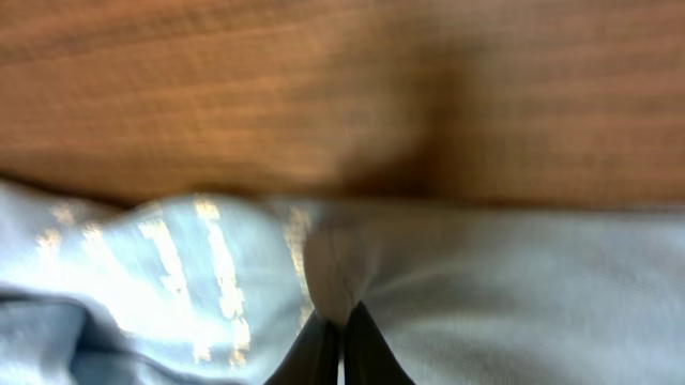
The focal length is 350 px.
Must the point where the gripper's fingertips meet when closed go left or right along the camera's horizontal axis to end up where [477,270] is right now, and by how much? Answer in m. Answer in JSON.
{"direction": "right", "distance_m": 0.048}

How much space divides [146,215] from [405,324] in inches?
4.18

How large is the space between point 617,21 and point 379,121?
6.9 cm

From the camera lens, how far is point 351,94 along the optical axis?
11.4 cm

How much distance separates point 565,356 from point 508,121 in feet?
0.28

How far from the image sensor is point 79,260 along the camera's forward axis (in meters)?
0.14

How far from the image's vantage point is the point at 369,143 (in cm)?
11.8

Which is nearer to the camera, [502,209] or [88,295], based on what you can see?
[502,209]

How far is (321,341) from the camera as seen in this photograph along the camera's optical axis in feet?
0.22

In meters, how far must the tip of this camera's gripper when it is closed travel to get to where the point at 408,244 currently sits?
0.04

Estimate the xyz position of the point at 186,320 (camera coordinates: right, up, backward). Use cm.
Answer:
(-6.4, -5.4, -14.4)

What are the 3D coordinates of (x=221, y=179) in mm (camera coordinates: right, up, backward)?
(-46, 5, -134)

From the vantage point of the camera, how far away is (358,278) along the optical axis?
12.6 cm

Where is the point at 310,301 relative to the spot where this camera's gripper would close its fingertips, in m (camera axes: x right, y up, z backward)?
(-0.011, -0.007, -0.037)

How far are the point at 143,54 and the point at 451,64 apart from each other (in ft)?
0.35

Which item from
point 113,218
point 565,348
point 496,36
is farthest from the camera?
point 113,218

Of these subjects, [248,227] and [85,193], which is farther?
[85,193]

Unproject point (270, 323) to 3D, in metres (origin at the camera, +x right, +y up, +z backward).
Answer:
(-0.028, -0.053, -0.139)

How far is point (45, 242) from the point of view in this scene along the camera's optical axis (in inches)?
5.71

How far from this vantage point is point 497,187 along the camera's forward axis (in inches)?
4.45

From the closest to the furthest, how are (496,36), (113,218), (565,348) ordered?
(496,36)
(565,348)
(113,218)

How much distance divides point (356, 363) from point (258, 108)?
0.09 meters

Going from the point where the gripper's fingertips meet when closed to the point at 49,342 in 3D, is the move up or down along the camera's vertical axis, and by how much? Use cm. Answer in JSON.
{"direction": "down", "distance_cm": 2.8}

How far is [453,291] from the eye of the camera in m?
0.12

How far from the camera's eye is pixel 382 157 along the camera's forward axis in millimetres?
118

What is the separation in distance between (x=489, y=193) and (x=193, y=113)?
0.357ft
